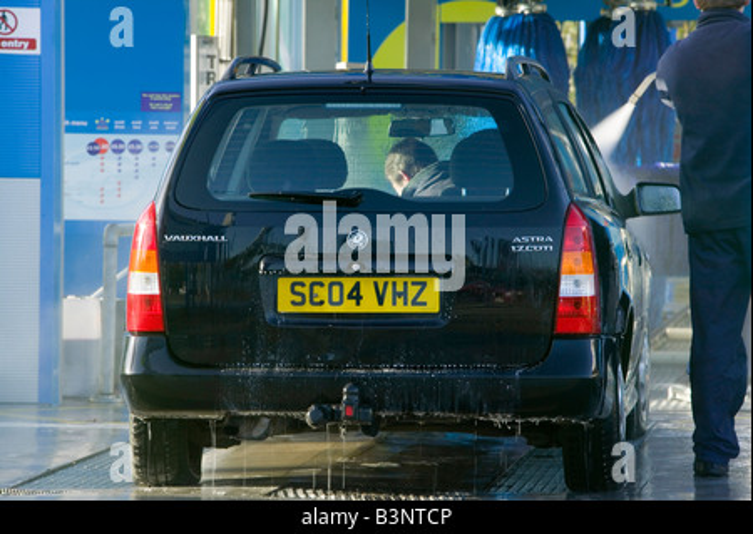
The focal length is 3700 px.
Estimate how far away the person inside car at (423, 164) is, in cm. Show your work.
Opposite edges: (384, 168), (448, 168)
True size ≈ 24.5 cm
Size in the image = 448 - 384 = 64 px
Distance = focal length · true size / size in the image = 3700 · 24.5 / 64 = 1416.4 cm
